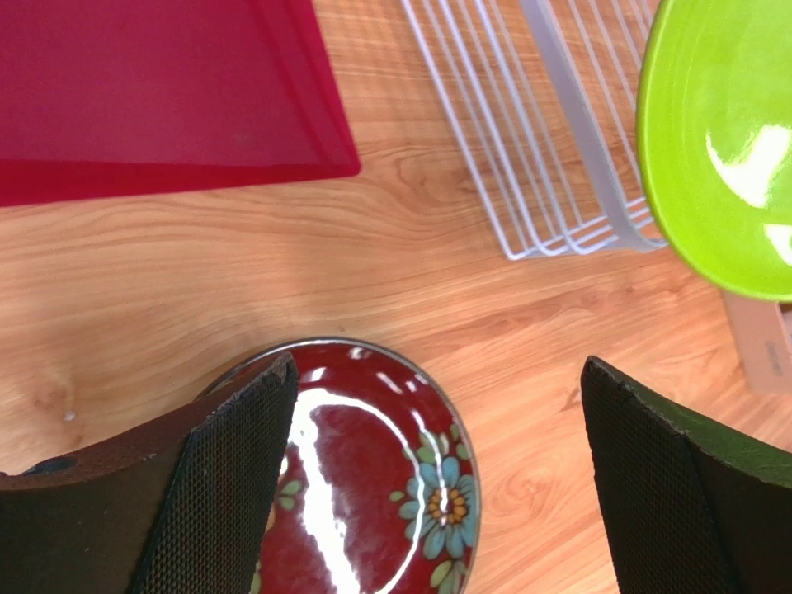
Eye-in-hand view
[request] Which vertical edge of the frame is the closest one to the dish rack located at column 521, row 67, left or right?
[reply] Right
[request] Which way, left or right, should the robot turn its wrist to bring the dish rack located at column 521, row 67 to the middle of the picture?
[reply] Right
